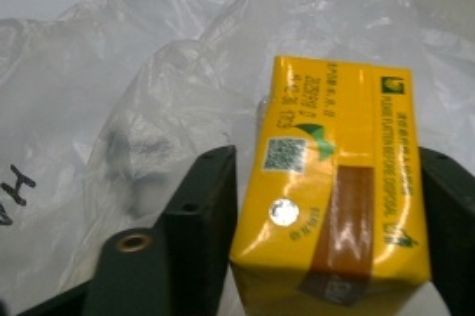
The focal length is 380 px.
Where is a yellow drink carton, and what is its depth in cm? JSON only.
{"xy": [330, 264], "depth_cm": 6.9}
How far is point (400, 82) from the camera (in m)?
0.093
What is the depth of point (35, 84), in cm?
17.8
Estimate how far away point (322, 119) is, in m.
0.085
